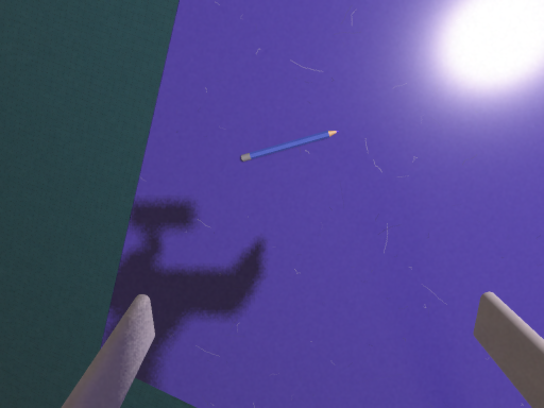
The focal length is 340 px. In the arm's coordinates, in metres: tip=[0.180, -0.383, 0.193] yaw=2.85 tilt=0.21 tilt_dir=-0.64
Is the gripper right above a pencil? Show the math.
Pencil: at (288, 145)
Spot straight below the gripper: (338, 171)
Error right in the picture ≈ -0.049 m
Error up in the picture ≈ 0.027 m
Picture right, in the arm's axes = (cos(yaw), sin(yaw)) = (cos(2.85), sin(2.85)) = (-0.958, 0.287)
Picture up, in the arm's axes = (-sin(yaw), cos(yaw)) = (-0.287, -0.958)
Move = error right · picture right + error up · picture up = -0.049 · (-0.958, 0.287) + 0.027 · (-0.287, -0.958) = (0.039, -0.040) m
Target = tip + move = (0.180, -0.383) + (0.039, -0.040) = (0.219, -0.423) m
Distance to move = √(0.039² + (-0.040)²) = 0.056 m
Lined up (within 0.02 m)? 0.056 ≥ 0.02, so no
